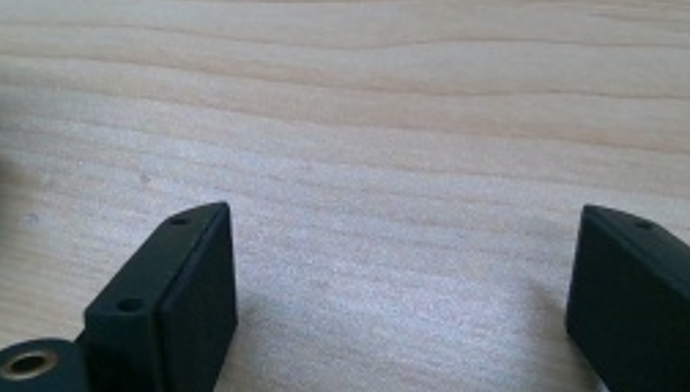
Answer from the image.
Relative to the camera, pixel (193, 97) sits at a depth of 13.5 cm.
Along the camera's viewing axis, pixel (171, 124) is 13.1 cm out.
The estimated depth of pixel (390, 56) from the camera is 14.1 cm.
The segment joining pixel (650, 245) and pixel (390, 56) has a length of 8.0 cm.
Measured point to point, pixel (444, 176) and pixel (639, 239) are 5.0 cm apart.
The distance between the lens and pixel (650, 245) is 7.8 cm.
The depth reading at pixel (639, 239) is 7.9 cm.
